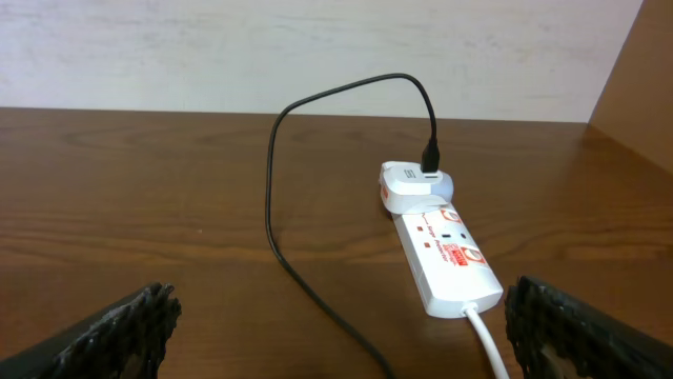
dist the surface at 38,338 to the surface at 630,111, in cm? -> 79.9 centimetres.
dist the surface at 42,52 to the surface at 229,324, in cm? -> 54.8 centimetres.
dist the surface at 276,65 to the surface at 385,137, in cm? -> 21.0 centimetres.
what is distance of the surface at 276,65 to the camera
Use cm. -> 54.8 centimetres.
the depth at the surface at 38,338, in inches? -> 9.4 inches.
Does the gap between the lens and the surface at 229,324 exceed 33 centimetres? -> No.
